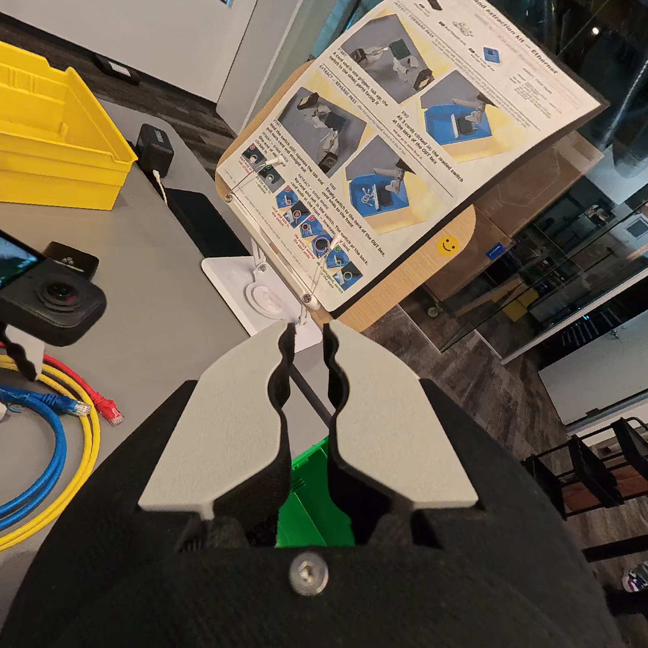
For point (x=161, y=414) and point (x=329, y=151), which is farther from the camera?
That would be point (x=329, y=151).

Can you estimate how far point (x=616, y=587) is from point (x=206, y=219)? (Unit: m)
Approximately 3.25 meters.

What's the length of the vector from point (x=584, y=387) to point (x=646, y=57)? (Unit: m)
Close to 3.43 meters.

